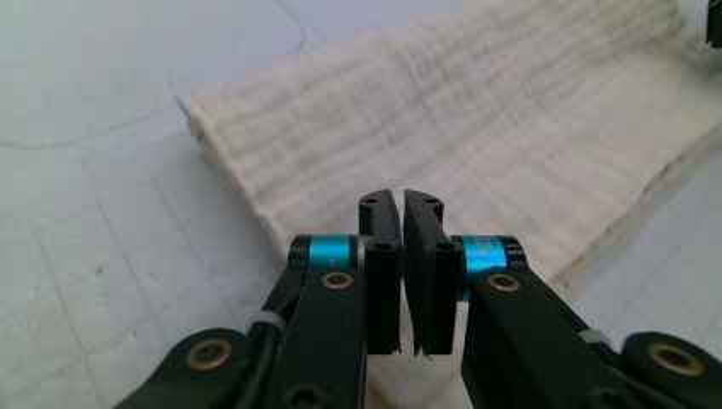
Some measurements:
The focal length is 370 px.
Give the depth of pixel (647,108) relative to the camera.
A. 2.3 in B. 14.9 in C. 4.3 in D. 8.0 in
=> D.
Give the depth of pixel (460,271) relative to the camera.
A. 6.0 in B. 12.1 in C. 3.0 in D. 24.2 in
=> C.
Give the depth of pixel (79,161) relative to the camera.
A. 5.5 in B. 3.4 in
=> A.
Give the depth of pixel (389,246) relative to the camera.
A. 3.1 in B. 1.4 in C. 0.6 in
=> A.
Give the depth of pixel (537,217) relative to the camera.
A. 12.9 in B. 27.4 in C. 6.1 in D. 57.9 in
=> C.
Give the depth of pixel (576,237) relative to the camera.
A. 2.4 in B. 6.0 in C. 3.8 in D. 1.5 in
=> B.
